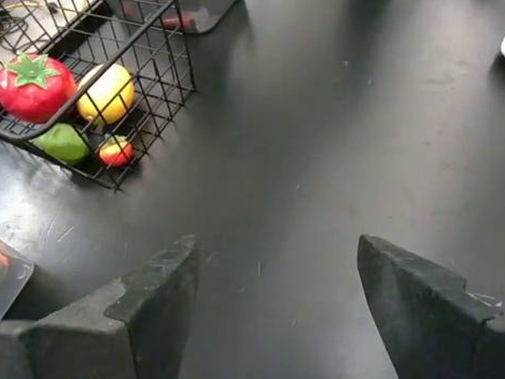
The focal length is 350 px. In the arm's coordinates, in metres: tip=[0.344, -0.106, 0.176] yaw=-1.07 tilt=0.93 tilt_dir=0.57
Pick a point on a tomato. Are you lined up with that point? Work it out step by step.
Tomato: pixel (34, 82)
Going straight down, the gripper lands at: (286, 345)
Offset right in the picture ≈ -0.225 m
Offset up in the picture ≈ 0.222 m
Picture right, in the arm's axes = (cos(yaw), sin(yaw)) = (cos(-1.07), sin(-1.07)) = (0.480, -0.877)
Picture up, in the arm's axes = (-sin(yaw), cos(yaw)) = (0.877, 0.480)
Move = offset right × picture right + offset up × picture up = -0.225 × (0.480, -0.877) + 0.222 × (0.877, 0.480) = (0.087, 0.304) m
Goal = tip + move = (0.344, -0.106) + (0.087, 0.304) = (0.431, 0.198) m
Length of the move = √(0.087² + 0.304²) = 0.316 m
Lined up (within 0.02 m)? 0.316 ≥ 0.02, so no
